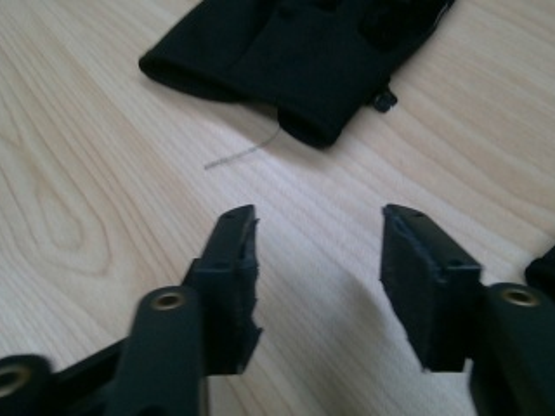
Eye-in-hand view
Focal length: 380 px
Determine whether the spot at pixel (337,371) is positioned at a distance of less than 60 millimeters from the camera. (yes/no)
no

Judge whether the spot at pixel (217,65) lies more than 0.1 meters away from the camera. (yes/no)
yes

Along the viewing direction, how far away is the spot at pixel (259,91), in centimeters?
about 14.1 centimeters

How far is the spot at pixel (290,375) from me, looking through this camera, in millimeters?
about 105 millimeters

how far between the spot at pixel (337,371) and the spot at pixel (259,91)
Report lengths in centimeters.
about 9.9 centimeters

